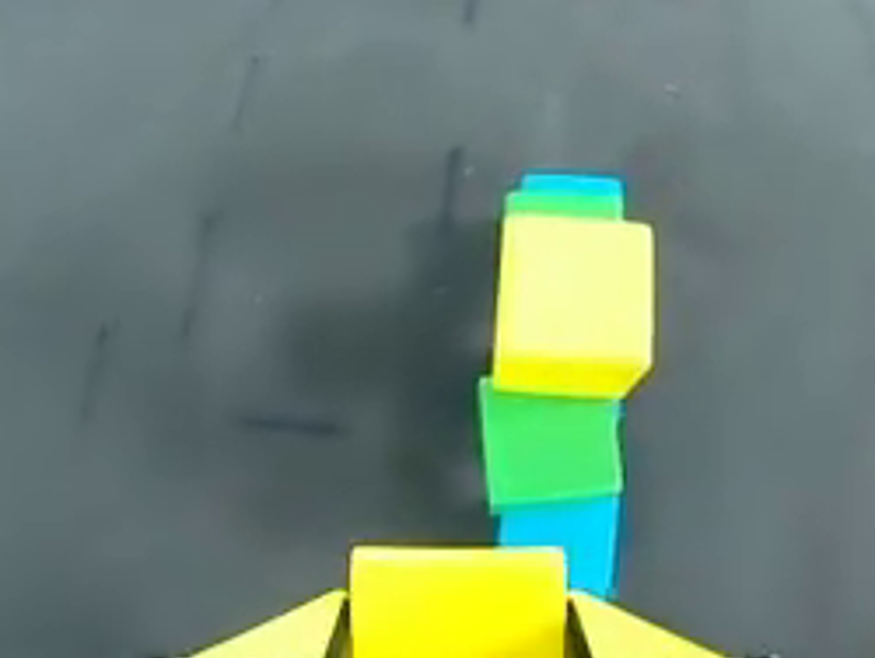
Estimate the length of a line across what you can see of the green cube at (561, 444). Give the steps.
Physical size ≈ 3.0 cm
Edges: (484, 444), (617, 444)
Size in the image = 617 − 484 = 133 px
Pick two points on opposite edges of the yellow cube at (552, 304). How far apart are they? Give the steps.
Physical size ≈ 3.1 cm
Edges: (497, 301), (654, 312)
Size in the image = √((654 − 497)² + (312 − 301)²) = 157 px
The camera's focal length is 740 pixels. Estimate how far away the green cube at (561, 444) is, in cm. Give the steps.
Depth = focal length × physical size / size in the image = 740 × 3.0 / 133 = 16.7 cm
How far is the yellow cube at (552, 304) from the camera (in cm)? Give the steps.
Depth = focal length × physical size / size in the image = 740 × 3.1 / 157 = 14.6 cm
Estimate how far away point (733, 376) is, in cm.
22.8
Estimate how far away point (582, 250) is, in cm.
14.7
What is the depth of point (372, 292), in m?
0.241
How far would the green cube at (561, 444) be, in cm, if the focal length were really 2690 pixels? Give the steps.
Depth = focal length × physical size / size in the image = 2690 × 3.0 / 133 = 60.7 cm
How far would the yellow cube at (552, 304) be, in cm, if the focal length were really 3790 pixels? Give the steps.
Depth = focal length × physical size / size in the image = 3790 × 3.1 / 157 = 74.8 cm
